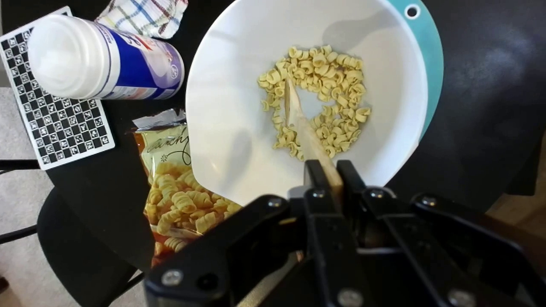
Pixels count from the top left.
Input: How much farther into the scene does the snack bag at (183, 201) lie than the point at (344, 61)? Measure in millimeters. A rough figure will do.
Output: 84
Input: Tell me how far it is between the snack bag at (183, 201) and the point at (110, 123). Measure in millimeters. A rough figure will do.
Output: 257
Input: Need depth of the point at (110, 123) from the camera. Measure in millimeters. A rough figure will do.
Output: 656
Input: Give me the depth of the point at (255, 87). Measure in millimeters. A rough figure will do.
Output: 498
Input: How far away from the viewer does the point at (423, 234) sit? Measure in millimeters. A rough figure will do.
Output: 95
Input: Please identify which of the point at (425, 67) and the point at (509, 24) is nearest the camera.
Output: point at (425, 67)
